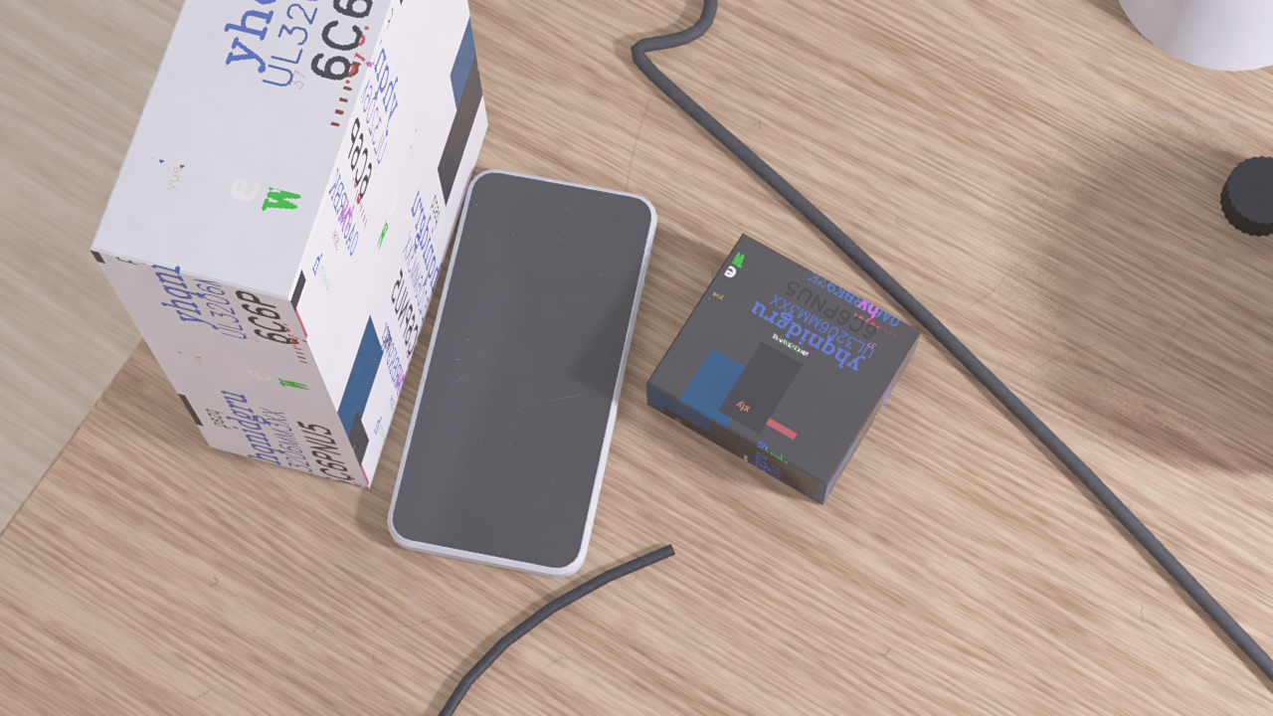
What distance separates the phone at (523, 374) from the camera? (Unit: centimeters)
The depth of the phone at (523, 374) is 88cm.
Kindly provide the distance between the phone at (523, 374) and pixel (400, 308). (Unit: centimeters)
In the real scene, the phone at (523, 374) and pixel (400, 308) are separated by 6cm, point to point.
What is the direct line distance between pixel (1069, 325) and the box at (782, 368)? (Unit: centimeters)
Going straight from pixel (1069, 325) to the box at (782, 368) covers 12cm.
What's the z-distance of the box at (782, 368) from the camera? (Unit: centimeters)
Looking through the camera, the box at (782, 368) is about 86cm away.
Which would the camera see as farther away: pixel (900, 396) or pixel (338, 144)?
Of pixel (900, 396) and pixel (338, 144), the more remote from the camera is pixel (900, 396).
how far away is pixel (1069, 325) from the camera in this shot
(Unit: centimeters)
The photo places pixel (1069, 325) at a depth of 89cm.
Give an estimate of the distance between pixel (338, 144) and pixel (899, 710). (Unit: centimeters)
Pixel (899, 710) lies at a distance from pixel (338, 144) of about 30cm.
